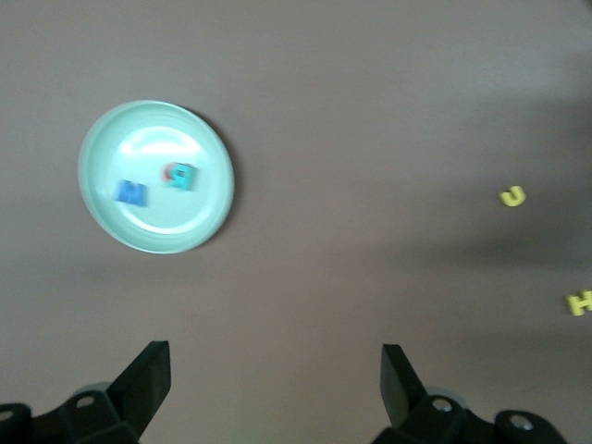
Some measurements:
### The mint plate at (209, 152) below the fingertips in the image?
no

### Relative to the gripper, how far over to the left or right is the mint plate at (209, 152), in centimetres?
left 10.8 centimetres

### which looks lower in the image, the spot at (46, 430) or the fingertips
the spot at (46, 430)

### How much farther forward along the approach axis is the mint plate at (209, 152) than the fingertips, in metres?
0.320 metres

